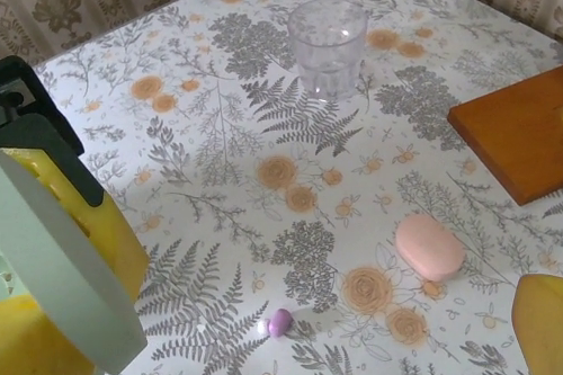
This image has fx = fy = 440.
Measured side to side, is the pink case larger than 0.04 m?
Yes
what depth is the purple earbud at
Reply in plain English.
The camera sees the purple earbud at a depth of 0.344 m.
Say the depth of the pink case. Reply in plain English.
In camera coordinates, the pink case has a depth of 0.361 m.
